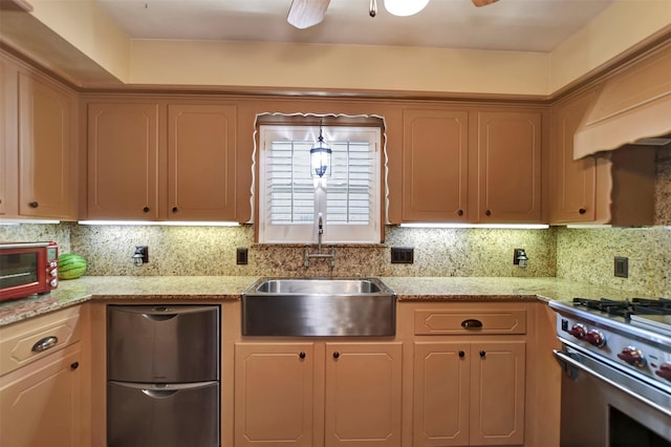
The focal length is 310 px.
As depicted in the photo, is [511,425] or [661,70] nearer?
[661,70]

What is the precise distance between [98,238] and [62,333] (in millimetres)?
910

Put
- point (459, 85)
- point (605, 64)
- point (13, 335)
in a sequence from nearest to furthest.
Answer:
point (13, 335) → point (605, 64) → point (459, 85)

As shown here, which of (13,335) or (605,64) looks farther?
(605,64)

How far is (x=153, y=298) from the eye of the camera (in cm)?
168

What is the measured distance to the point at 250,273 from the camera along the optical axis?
2279 millimetres

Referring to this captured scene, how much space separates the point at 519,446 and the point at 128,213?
9.13 feet

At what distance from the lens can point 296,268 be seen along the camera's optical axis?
2295 millimetres

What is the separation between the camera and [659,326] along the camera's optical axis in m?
1.14

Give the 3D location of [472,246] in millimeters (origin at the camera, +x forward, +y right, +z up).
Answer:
(2344, 1036, -171)

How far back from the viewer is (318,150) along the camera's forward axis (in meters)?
2.05

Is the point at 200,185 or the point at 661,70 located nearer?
the point at 661,70

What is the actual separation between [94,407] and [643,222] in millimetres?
3126

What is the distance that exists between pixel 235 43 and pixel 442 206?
179cm

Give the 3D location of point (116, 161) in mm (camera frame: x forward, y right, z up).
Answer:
(2027, -1432, 409)

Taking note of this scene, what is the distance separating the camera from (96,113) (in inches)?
79.4

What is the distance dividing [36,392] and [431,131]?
2.55 metres

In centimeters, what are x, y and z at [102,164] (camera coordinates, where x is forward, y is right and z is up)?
(202, -152, 39)

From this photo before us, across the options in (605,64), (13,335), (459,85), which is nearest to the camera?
(13,335)

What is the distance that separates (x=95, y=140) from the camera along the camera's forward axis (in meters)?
2.02

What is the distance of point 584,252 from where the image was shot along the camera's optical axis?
2.11 meters

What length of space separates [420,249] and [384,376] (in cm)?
96

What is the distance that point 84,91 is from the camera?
6.59 feet
